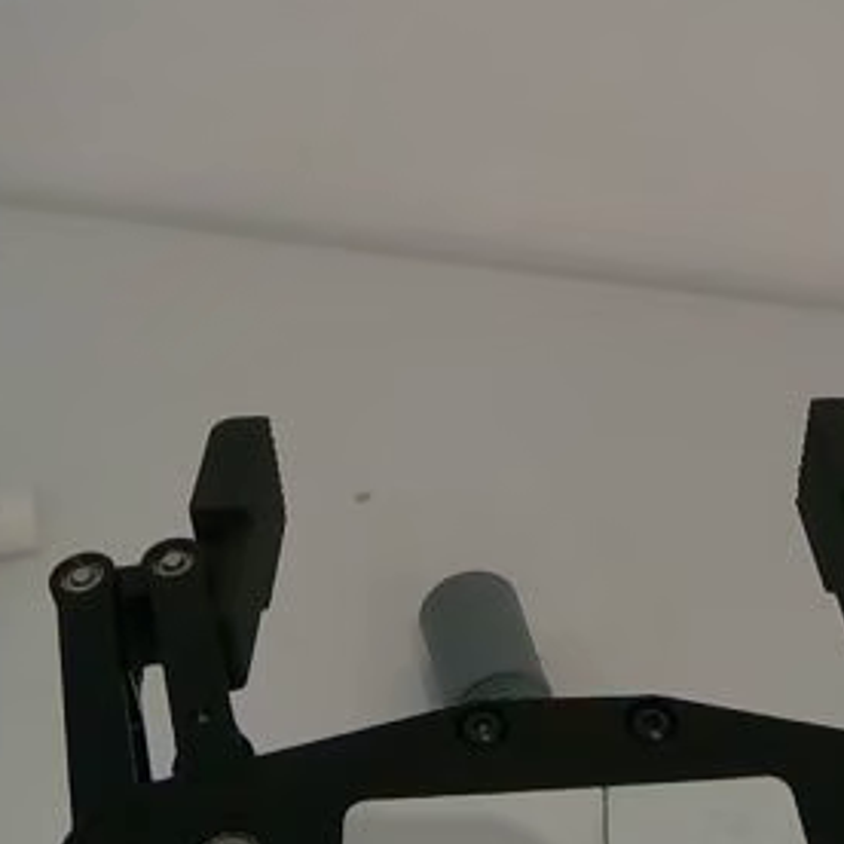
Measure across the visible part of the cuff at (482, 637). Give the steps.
Real size ≈ 2.7 cm
Endpoints: (424, 644), (531, 632)
Size in pixels = √((531 − 424)² + (644 − 632)²) = 108 px
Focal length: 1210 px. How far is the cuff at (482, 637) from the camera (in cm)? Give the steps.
Depth = focal length × real size / size in pixels = 1210 × 2.7 / 108 = 30.2 cm
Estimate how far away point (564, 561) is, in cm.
35.6
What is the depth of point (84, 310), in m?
0.452
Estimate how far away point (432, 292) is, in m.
0.473
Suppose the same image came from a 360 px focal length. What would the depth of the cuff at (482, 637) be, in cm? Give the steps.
Depth = focal length × real size / size in pixels = 360 × 2.7 / 108 = 9.0 cm
